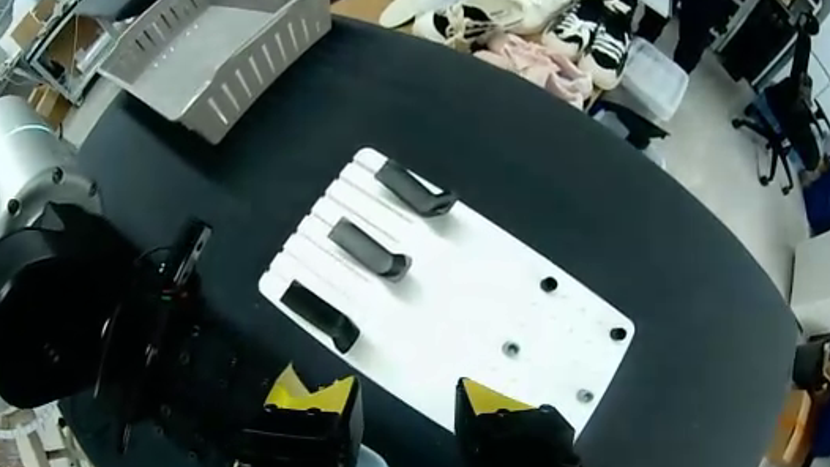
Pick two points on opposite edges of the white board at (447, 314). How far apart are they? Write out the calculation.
True size ≈ 15.8 cm
Edges: (394, 395), (504, 231)
Size in pixels = √((504 − 394)² + (395 − 231)²) = 197 px
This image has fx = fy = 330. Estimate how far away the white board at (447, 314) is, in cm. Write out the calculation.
Distance from the camera = focal length × true size / size in pixels = 330 × 15.8 / 197 = 26.5 cm
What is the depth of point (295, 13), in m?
0.277
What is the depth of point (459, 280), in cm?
25.9
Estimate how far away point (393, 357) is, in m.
0.247
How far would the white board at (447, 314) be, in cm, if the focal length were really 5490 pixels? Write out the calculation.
Distance from the camera = focal length × true size / size in pixels = 5490 × 15.8 / 197 = 440.3 cm
